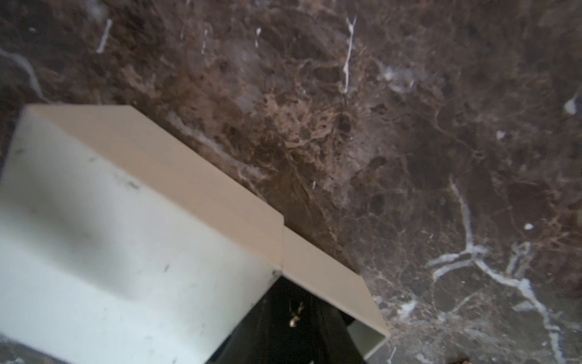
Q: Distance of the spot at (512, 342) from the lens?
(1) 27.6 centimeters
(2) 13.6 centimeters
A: 2
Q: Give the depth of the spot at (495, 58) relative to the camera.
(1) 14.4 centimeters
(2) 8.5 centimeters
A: 2
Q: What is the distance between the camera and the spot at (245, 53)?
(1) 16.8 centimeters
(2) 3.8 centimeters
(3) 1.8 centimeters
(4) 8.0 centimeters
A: 4
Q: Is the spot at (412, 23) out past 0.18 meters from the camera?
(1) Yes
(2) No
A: 2
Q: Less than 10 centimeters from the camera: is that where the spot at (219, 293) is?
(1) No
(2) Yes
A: 2
